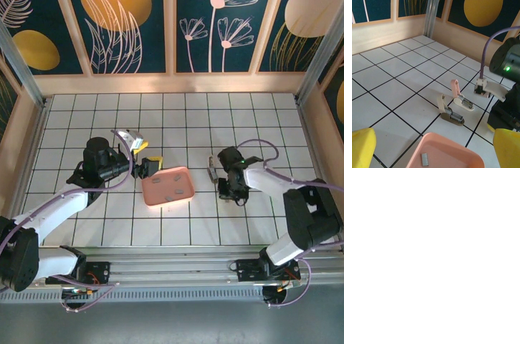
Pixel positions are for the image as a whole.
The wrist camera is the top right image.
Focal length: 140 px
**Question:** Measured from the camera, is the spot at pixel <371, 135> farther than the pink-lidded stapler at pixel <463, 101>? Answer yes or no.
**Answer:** no

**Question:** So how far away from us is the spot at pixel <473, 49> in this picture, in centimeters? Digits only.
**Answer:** 74.3

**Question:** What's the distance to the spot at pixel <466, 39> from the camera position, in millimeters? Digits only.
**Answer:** 743

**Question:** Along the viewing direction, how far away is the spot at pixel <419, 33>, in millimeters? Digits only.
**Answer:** 803

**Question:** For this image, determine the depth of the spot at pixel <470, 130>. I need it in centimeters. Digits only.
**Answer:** 36.8

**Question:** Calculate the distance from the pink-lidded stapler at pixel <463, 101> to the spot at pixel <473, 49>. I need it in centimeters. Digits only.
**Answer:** 41.7

